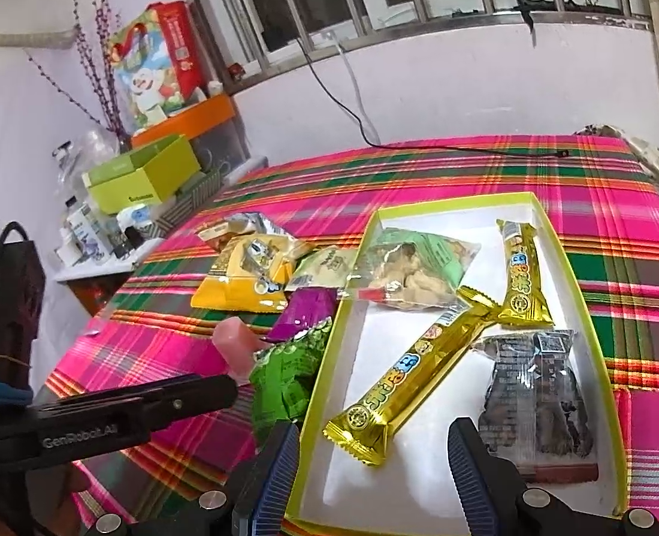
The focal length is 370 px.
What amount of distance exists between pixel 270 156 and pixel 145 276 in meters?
0.57

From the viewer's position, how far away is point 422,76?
2.296ft

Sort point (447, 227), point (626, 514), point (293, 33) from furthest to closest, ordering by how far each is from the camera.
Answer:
point (293, 33)
point (447, 227)
point (626, 514)

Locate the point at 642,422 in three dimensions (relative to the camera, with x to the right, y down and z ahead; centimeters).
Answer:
(16.7, 7.5, 13.1)

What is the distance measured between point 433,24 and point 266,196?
497mm

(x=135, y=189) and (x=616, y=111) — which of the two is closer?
(x=616, y=111)

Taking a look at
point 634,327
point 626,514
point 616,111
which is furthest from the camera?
point 616,111

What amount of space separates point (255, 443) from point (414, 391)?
0.358ft

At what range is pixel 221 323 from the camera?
0.27m

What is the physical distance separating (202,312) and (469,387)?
0.958 ft

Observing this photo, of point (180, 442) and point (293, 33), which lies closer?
point (180, 442)

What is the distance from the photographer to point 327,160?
68.6 centimetres

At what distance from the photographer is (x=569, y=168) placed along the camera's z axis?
38.8 cm

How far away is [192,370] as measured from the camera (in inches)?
12.05

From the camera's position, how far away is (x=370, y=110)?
803 millimetres

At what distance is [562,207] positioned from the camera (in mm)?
322

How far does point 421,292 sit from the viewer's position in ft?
0.78

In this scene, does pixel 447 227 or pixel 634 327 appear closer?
pixel 634 327

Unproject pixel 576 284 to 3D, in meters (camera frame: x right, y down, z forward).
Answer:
(0.148, 0.004, 0.187)

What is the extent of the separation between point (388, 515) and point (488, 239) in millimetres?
244

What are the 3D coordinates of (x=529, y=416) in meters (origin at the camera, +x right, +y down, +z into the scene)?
(0.097, 0.069, 0.149)

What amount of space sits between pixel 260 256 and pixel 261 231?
0.06 metres

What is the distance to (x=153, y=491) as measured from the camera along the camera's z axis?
21.1cm
